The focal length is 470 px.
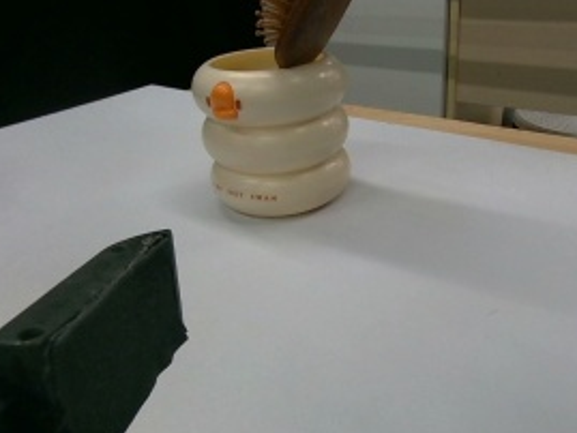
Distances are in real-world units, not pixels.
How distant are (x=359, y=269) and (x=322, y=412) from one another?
9.6 centimetres

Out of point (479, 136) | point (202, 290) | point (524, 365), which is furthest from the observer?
point (479, 136)

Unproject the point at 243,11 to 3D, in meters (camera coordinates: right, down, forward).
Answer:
(-0.138, -0.656, 1.522)

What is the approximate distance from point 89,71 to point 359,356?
1506 millimetres

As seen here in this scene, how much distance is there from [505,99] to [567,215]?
1242 mm

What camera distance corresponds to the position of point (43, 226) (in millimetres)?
359

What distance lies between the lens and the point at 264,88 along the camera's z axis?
28.1cm

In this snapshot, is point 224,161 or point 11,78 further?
point 11,78

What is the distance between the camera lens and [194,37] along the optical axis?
1.622 meters

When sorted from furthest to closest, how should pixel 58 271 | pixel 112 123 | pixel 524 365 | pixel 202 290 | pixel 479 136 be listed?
pixel 112 123, pixel 479 136, pixel 58 271, pixel 202 290, pixel 524 365

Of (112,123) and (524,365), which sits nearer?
(524,365)

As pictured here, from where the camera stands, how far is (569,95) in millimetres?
1237

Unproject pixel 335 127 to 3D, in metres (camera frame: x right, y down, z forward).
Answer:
(0.033, -0.060, 0.313)

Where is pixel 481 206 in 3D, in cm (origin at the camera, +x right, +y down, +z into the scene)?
(13.3, -0.7, 30.6)

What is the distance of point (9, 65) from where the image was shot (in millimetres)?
1343

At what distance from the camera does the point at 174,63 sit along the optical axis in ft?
5.401

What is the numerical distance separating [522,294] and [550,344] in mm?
35

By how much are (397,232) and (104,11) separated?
1.461m

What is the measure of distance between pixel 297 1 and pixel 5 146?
41.3 centimetres

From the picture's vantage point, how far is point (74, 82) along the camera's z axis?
1.468 metres

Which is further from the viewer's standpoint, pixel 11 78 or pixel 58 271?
pixel 11 78

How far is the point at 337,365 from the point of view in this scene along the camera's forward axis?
0.205 meters

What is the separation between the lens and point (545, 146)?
16.79 inches
